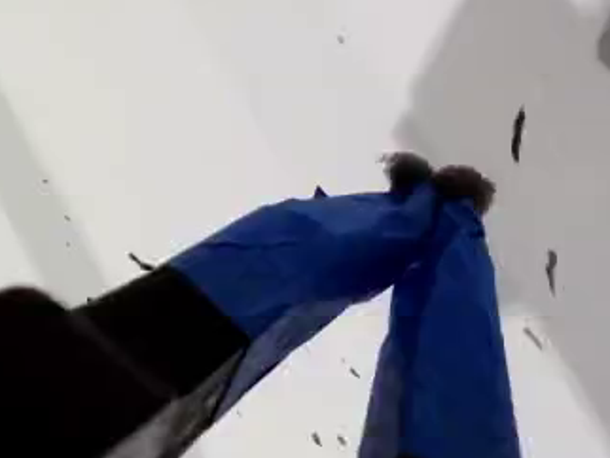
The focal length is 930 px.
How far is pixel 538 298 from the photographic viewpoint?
0.654 feet

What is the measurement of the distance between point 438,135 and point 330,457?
0.100 m

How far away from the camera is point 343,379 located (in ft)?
0.789

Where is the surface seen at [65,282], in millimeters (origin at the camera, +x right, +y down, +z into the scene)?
(-75, 17, 304)

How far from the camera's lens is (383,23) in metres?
0.203

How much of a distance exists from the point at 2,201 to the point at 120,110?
69mm

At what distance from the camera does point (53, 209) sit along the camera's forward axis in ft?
0.975

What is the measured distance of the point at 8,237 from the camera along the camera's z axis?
316 millimetres

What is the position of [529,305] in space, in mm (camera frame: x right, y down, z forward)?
(50, 17, 202)

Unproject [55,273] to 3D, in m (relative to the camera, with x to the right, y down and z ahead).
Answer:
(-0.078, 0.014, 0.306)

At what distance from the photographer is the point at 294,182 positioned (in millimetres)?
232

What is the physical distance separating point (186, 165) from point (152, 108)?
0.058 ft

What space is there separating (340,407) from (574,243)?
84 mm

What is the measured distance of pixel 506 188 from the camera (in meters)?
0.196

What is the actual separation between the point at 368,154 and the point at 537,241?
0.045 metres

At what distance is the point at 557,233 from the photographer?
0.630ft

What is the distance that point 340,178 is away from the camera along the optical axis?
223 mm

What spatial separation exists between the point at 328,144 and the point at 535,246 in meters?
0.056
